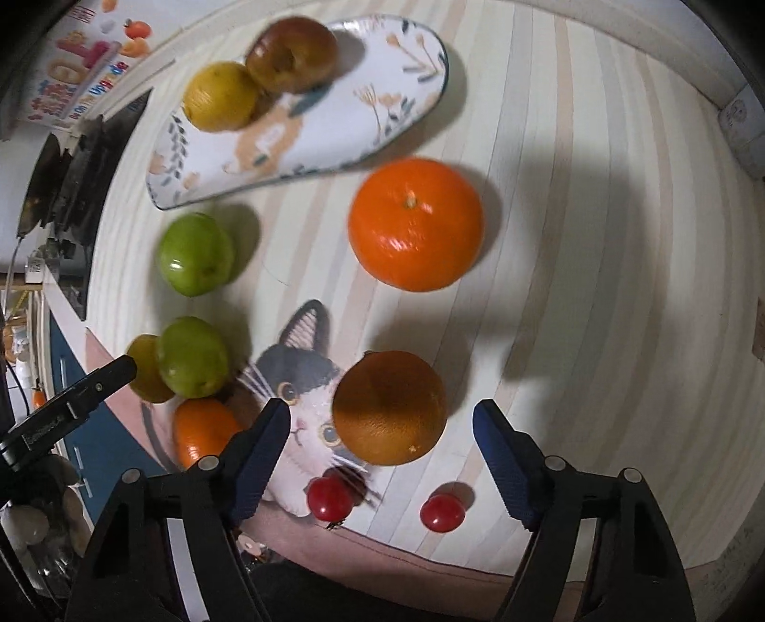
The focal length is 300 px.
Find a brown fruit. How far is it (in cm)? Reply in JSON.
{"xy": [388, 402], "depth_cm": 11.6}
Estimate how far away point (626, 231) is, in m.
0.126
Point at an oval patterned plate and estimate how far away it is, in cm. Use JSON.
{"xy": [362, 108], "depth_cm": 15.6}
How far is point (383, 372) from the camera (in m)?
0.125
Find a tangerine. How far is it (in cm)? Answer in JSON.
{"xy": [415, 219], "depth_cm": 11.1}
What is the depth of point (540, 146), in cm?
13.7
